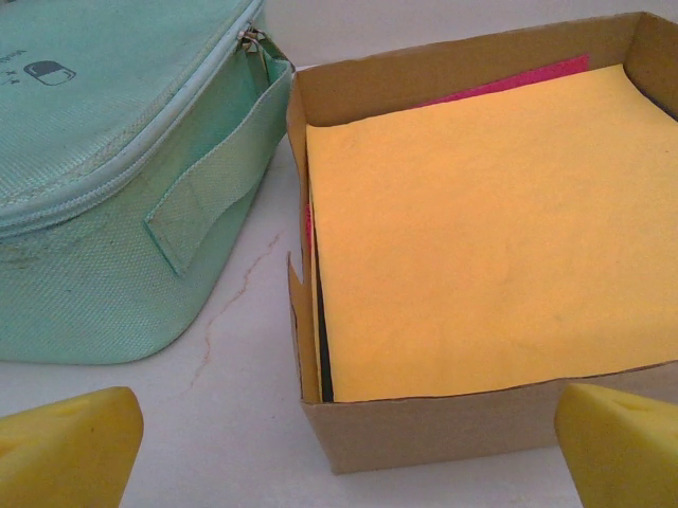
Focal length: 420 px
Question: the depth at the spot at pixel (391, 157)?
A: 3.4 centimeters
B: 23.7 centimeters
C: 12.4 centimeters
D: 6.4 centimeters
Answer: B

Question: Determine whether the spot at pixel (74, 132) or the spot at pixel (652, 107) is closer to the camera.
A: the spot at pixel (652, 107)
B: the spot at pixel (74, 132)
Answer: B

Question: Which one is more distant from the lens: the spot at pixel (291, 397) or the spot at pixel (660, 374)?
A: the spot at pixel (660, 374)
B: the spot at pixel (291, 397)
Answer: B

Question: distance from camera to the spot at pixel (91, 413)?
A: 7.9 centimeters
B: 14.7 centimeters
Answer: A

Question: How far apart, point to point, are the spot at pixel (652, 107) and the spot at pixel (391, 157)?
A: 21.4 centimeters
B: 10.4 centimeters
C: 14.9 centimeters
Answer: C

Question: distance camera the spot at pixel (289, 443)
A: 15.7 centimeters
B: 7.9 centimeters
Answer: A

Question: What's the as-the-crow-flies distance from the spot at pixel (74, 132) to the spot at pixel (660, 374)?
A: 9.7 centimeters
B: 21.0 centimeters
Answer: B

